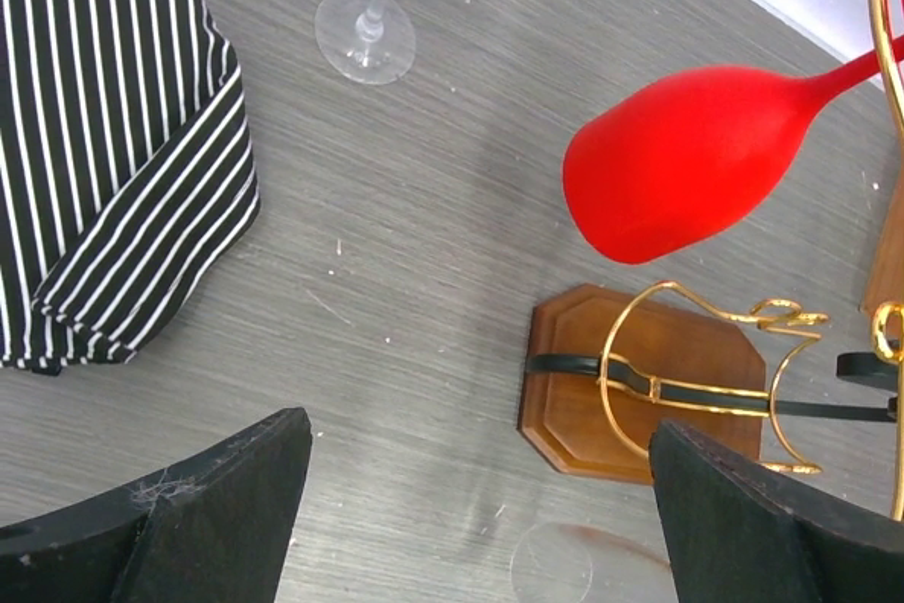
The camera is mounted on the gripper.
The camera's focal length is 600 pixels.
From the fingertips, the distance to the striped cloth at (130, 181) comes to 11 in.
